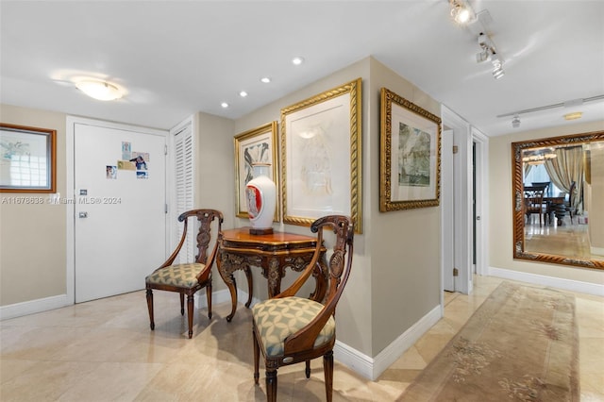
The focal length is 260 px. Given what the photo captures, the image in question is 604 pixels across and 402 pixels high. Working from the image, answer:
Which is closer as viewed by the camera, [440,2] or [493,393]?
[440,2]

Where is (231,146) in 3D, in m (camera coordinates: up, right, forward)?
(0.65, -0.84, 3.05)

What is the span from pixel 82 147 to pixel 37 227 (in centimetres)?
97

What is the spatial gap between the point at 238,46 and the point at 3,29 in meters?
1.28

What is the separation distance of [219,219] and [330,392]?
177 centimetres

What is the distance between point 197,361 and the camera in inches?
72.7

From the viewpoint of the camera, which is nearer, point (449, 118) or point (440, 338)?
point (440, 338)

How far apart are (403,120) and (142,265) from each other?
346cm

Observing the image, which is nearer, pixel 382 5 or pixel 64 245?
pixel 382 5

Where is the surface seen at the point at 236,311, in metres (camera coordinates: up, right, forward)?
(-1.16, -0.69, 2.69)

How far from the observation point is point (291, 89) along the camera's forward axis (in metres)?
2.20

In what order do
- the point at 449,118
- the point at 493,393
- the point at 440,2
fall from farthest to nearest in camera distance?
1. the point at 449,118
2. the point at 493,393
3. the point at 440,2

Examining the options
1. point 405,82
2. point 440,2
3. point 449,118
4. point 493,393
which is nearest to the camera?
point 440,2

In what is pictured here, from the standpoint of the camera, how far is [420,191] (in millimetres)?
2154

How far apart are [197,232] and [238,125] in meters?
1.32

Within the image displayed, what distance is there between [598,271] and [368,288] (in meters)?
3.43

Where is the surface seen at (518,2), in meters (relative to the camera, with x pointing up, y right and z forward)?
(0.97, 1.05, 1.24)

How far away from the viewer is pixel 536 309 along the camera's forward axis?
2719 mm

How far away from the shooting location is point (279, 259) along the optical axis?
5.82ft

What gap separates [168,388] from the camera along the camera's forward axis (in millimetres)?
1589

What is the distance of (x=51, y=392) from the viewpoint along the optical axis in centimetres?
156

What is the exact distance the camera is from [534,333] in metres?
2.23

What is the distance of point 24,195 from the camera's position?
2646mm
